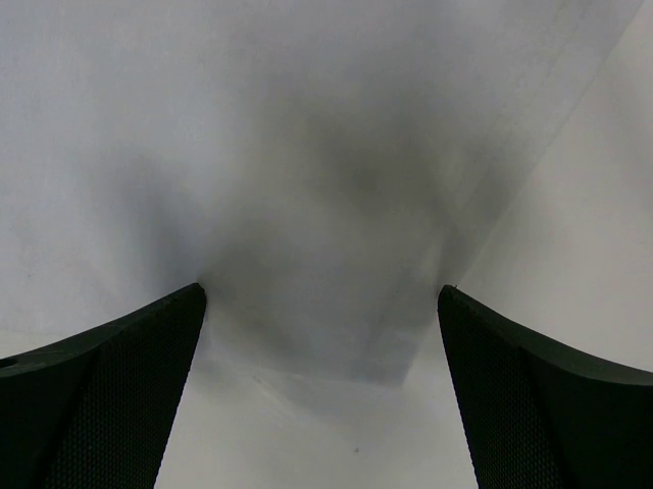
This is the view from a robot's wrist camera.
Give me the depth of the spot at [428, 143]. About 0.128 m
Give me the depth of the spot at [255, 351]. About 0.167 m
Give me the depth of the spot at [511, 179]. About 0.138 m
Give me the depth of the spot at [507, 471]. About 0.088 m
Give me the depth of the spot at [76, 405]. About 0.076 m
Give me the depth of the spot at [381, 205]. About 0.138 m
